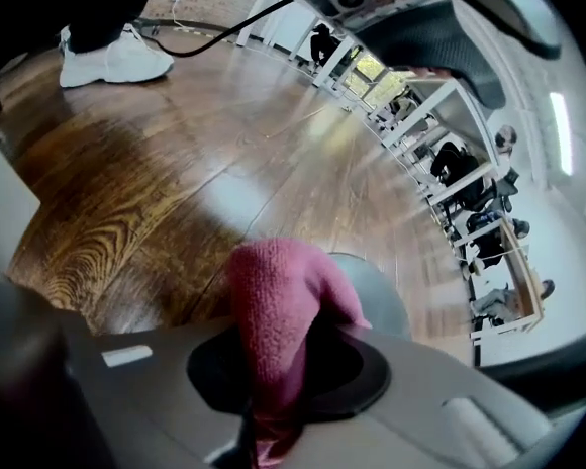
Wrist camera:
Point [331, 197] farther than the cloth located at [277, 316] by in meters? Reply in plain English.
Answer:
by 0.171 meters
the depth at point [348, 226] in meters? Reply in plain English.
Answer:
Looks like 0.232 meters.
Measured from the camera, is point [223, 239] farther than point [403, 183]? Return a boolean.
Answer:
false
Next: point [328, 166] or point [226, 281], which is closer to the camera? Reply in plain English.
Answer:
Point [226, 281] sits closer.
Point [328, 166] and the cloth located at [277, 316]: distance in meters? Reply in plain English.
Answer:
Best guess: 0.292 meters.
